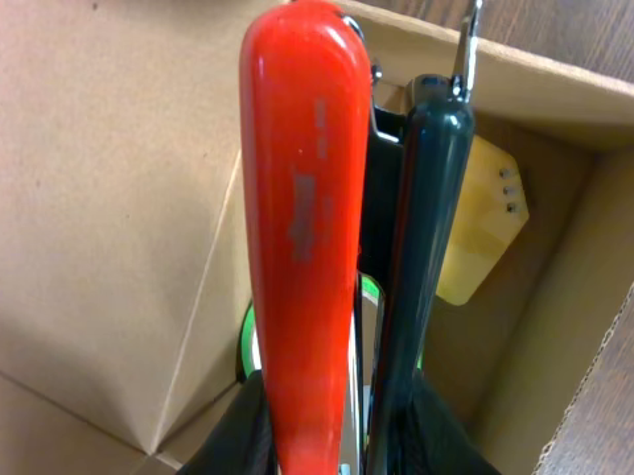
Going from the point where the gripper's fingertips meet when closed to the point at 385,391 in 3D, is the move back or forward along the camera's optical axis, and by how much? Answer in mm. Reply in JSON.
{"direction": "back", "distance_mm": 21}

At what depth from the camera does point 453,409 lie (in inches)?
9.46

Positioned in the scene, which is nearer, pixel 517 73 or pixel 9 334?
pixel 517 73

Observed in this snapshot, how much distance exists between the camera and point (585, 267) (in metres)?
0.161

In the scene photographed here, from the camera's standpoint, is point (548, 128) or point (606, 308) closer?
point (606, 308)

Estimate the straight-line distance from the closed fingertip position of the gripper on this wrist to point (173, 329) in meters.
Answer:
0.096

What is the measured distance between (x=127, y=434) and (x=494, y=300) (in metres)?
0.186

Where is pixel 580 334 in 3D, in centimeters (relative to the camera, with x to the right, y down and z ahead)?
(8.9, 3.3, 14.0)

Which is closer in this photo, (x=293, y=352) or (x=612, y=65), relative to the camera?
(x=293, y=352)

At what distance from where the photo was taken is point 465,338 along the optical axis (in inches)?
9.14

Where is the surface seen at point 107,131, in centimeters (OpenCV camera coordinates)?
(-7.8, -4.0, 16.5)

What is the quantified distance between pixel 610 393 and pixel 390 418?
20.4cm

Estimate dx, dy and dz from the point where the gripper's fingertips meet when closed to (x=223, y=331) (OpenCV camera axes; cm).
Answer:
(-4.7, 0.9, 10.4)

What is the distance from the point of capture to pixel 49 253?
18.3 centimetres

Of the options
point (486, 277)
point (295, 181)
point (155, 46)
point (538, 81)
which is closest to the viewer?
point (295, 181)

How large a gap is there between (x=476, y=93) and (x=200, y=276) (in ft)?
0.432

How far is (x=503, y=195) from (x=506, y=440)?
0.109 meters

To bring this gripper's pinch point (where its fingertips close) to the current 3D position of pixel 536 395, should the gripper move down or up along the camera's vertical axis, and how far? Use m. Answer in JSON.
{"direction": "down", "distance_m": 0.026}

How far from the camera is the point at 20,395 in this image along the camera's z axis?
0.194m

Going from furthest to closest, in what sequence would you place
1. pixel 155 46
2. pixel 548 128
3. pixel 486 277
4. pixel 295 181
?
1. pixel 486 277
2. pixel 548 128
3. pixel 155 46
4. pixel 295 181

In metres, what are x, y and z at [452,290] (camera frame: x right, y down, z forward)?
(0.070, 0.028, 0.218)

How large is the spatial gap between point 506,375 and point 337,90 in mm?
200

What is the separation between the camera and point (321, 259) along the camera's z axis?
5.9 cm

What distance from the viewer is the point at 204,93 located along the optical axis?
15.1cm

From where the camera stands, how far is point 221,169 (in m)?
0.154

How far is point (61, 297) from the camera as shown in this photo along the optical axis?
18.4 cm

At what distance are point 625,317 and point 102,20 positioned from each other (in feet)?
0.880
